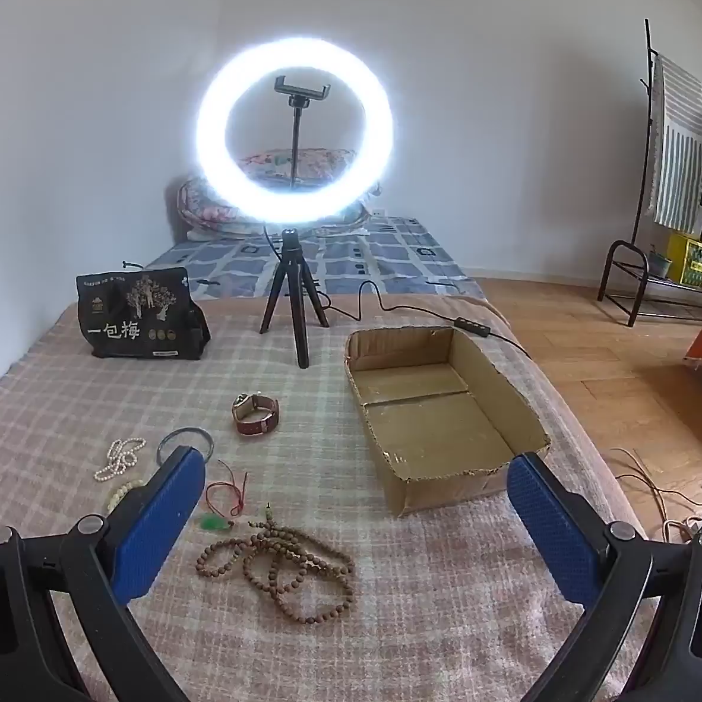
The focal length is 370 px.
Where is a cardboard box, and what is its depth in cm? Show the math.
Location: (446, 421)
Opposite edges: (366, 430), (513, 386)
Apparent span = sqrt((513 - 366)^2 + (430 - 386)^2) = 153 px
True span ≈ 18.3 cm
Distance = focal length * true span / apparent span = 370 * 18.3 / 153 = 44.3 cm
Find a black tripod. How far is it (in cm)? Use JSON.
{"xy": [291, 266], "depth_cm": 54.1}
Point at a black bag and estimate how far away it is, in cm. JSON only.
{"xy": [136, 314], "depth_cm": 52.6}
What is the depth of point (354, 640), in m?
0.213
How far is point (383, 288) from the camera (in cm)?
85.5
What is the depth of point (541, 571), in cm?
25.3
